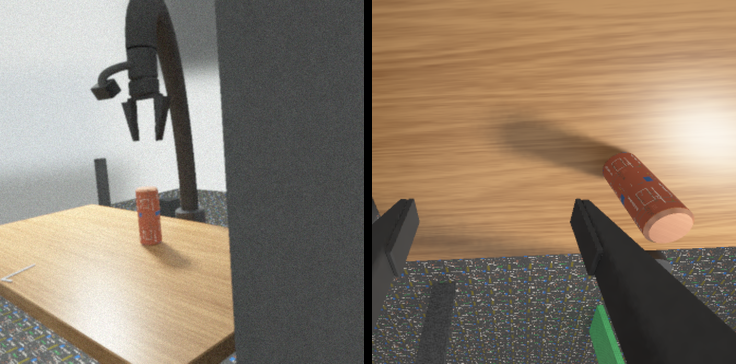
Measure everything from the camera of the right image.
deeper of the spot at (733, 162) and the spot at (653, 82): the spot at (733, 162)
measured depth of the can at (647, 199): 30.9 cm
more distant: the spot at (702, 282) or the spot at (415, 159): the spot at (702, 282)
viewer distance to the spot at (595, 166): 40.1 cm
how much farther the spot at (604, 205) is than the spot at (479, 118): 13.2 cm
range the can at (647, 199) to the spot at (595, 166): 11.1 cm
